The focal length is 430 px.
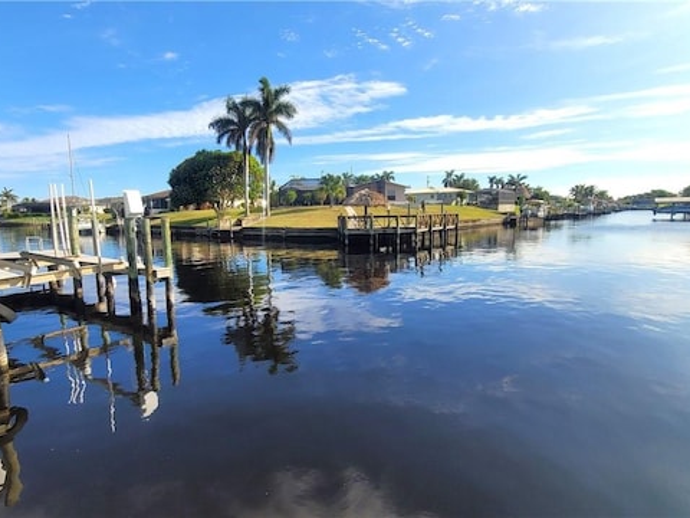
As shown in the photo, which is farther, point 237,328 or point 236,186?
point 236,186

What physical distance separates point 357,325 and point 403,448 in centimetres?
690

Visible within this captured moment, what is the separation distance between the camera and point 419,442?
6.95m

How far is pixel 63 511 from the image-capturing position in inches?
199

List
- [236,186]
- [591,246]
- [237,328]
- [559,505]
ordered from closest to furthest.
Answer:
[559,505], [237,328], [591,246], [236,186]

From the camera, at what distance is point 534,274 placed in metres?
23.9

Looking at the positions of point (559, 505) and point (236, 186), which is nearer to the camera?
point (559, 505)

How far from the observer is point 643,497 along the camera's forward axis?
5.87 m

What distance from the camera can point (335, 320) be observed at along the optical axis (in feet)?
47.0

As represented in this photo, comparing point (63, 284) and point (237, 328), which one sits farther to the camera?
point (63, 284)

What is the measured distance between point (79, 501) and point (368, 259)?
26312 millimetres

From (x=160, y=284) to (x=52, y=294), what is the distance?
4.84 m

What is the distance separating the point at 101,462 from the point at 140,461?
1.84ft

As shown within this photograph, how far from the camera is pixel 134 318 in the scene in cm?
1330

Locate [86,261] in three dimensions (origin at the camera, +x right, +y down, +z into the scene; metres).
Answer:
(-8.80, 0.07, 14.13)

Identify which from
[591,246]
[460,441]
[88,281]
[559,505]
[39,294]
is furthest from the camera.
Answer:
[591,246]

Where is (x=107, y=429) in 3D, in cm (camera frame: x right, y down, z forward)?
(-404, 289, 705)

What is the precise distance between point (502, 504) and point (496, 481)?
0.46 metres

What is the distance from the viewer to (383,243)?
39477 mm

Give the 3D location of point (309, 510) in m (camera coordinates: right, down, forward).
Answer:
(-0.45, 3.09, 5.33)

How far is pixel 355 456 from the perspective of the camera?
6500mm

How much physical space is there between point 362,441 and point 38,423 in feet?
18.5

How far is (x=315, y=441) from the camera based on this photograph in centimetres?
687
